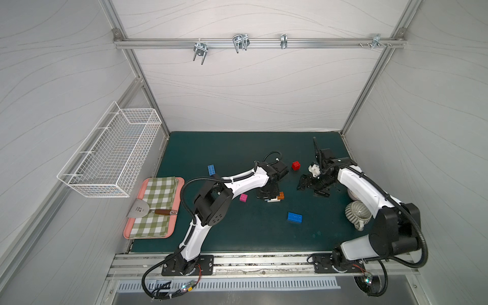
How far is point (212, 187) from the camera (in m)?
0.54
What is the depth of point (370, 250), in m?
0.52
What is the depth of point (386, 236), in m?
0.44
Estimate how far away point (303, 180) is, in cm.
78.8
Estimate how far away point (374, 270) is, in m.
0.76
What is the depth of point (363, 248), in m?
0.55
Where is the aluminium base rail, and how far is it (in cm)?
(264, 263), 76.3 cm
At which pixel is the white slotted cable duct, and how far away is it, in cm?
(322, 282), 71.8 cm
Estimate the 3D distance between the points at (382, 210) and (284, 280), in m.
0.49
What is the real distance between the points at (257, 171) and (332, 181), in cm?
28.9
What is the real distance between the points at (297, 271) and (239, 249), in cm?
24.7
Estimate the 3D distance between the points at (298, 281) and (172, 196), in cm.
67.2
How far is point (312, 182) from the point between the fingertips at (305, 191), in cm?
10.4
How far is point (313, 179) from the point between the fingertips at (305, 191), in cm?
10.5
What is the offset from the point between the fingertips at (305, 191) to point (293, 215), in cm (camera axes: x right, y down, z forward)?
-5.3, 11.3, 1.2
